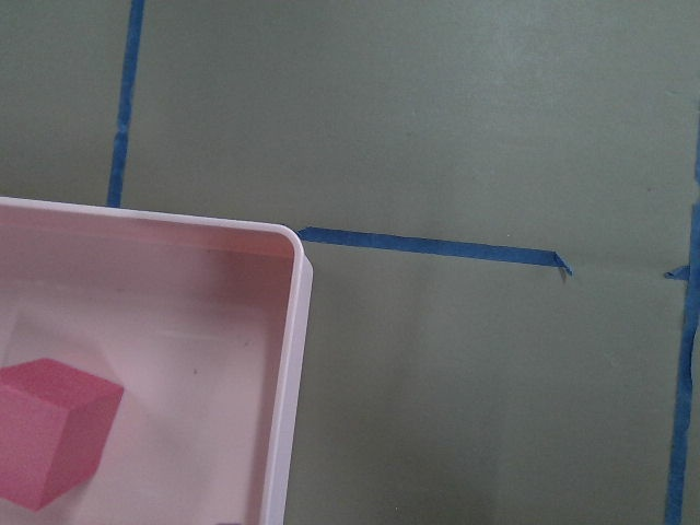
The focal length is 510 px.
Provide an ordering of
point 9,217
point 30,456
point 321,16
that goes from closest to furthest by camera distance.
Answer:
point 30,456
point 9,217
point 321,16

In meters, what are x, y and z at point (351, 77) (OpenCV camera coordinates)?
(0.000, -0.129, 0.354)

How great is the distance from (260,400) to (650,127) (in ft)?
1.048

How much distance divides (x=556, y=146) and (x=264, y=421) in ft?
0.890

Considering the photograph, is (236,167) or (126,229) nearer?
(126,229)

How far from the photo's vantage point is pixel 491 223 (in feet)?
1.119

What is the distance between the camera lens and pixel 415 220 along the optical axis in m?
0.345

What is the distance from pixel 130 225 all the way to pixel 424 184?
0.188 meters

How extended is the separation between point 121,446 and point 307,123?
259mm

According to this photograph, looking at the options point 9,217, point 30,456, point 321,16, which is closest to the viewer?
point 30,456

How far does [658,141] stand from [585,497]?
0.239 meters

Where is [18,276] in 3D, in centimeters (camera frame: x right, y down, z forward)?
(-23.8, 1.1, 36.0)

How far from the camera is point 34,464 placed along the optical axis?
0.289 m

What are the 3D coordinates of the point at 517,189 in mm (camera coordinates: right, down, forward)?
(112, -48, 341)

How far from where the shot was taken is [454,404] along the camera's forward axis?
0.336 meters

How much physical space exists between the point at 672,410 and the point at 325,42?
339mm

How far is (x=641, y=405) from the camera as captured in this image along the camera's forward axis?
1.074ft

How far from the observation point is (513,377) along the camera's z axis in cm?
33.4

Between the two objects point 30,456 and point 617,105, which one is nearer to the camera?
point 30,456

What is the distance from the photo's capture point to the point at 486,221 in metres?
0.341

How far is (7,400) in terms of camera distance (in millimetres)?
292

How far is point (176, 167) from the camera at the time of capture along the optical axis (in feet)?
1.178

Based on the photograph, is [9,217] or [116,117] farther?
[116,117]
